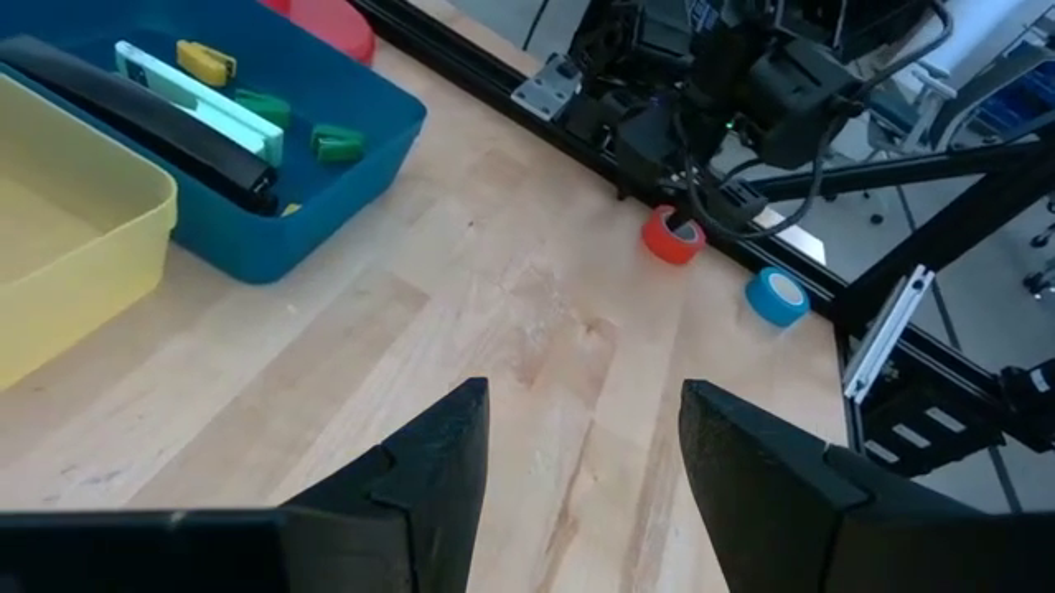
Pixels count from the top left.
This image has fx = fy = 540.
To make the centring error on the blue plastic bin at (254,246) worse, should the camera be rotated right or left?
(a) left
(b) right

b

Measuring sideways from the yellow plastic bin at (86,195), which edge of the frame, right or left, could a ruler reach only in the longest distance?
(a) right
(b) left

a

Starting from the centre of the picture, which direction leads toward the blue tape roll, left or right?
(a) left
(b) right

b

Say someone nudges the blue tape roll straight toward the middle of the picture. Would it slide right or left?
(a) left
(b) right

a

